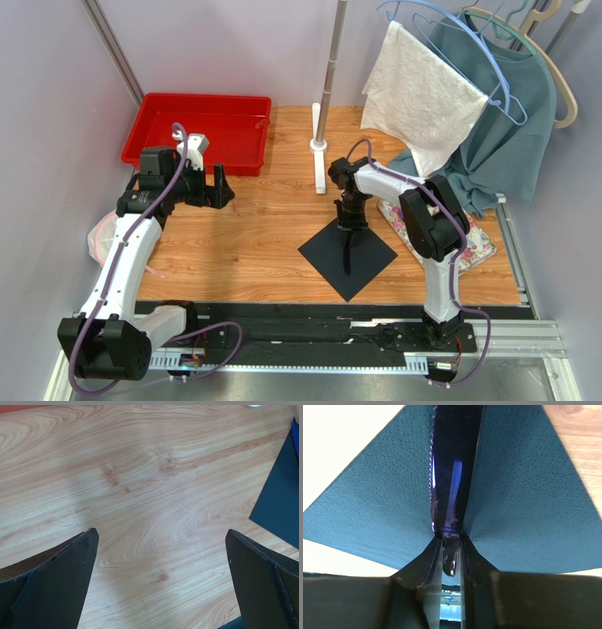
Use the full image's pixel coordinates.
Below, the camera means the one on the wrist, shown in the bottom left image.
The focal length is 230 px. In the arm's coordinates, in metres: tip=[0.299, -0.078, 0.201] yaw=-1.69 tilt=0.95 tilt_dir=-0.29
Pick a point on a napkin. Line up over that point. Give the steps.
Napkin: pixel (289, 520)
Going straight down, the gripper lands at: (131, 525)
Error right in the picture ≈ 0.280 m
Error up in the picture ≈ 0.011 m
Picture right, in the arm's axes = (cos(yaw), sin(yaw)) = (cos(-1.69), sin(-1.69)) = (-0.119, -0.993)
Picture up, in the arm's axes = (-sin(yaw), cos(yaw)) = (0.993, -0.119)
Move = error right × picture right + error up × picture up = 0.280 × (-0.119, -0.993) + 0.011 × (0.993, -0.119) = (-0.022, -0.279) m
New position = tip + move = (0.299, -0.078) + (-0.022, -0.279) = (0.277, -0.357) m
Distance to move = √((-0.022)² + (-0.279)²) = 0.280 m
Lined up already (within 0.02 m)? 0.280 ≥ 0.02, so no
